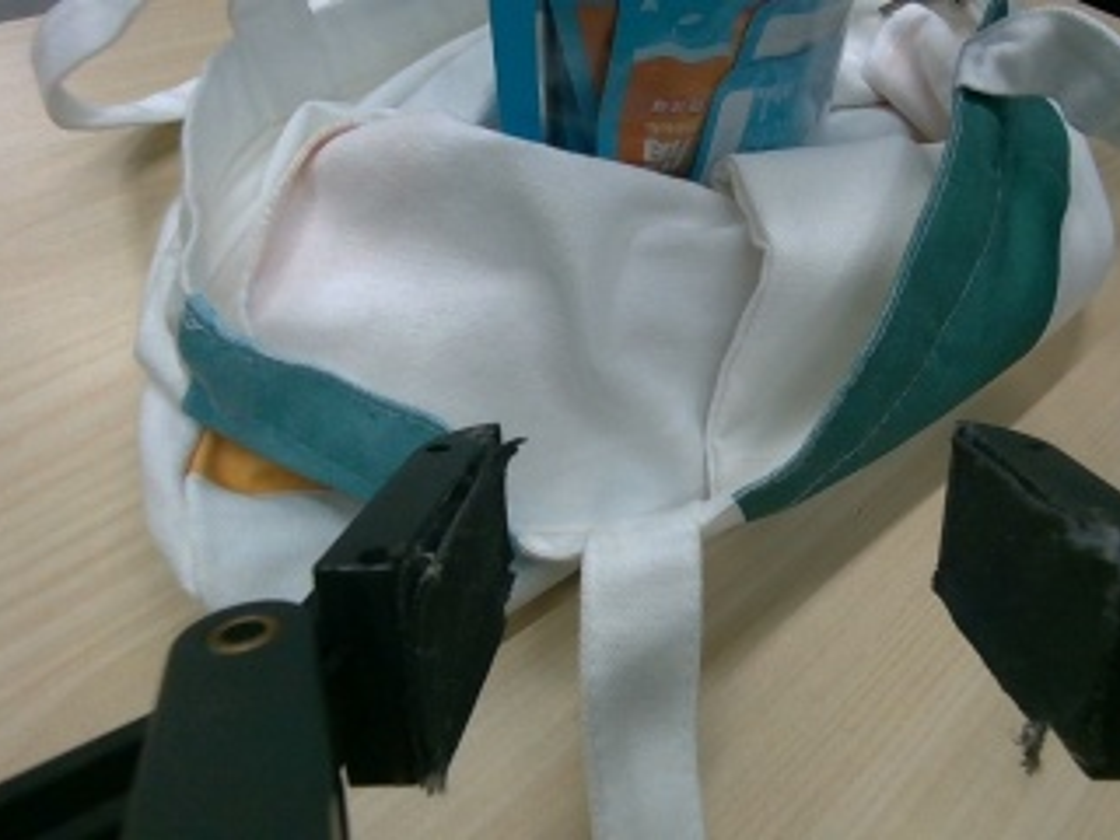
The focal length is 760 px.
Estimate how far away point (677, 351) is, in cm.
19.8
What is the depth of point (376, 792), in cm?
15.8
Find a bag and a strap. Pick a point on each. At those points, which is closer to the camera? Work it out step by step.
Bag: at (428, 278), depth ≈ 19.3 cm
Strap: at (656, 687), depth ≈ 15.7 cm
Depths: 15.7 < 19.3
Closer to the camera: strap
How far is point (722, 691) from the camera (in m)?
0.18
